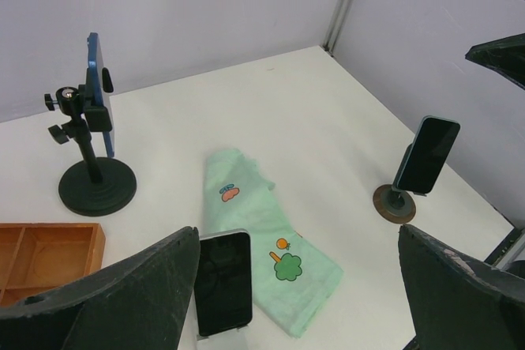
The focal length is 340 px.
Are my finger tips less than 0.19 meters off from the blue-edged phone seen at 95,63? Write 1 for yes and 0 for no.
0

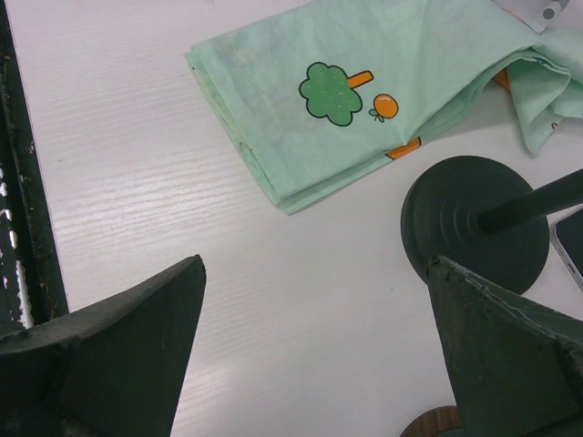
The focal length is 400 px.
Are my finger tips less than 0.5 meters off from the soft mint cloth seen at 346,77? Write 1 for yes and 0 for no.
1

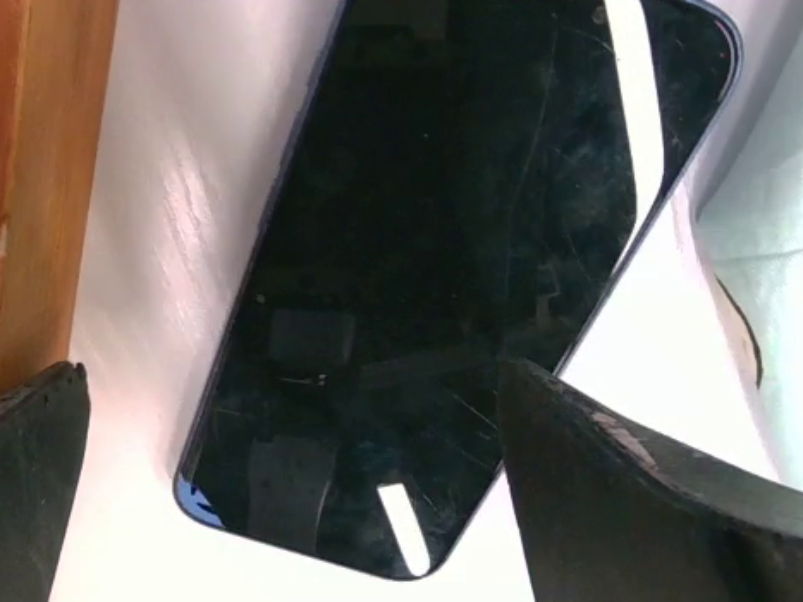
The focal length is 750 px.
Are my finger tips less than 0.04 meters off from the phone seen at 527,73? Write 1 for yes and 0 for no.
0

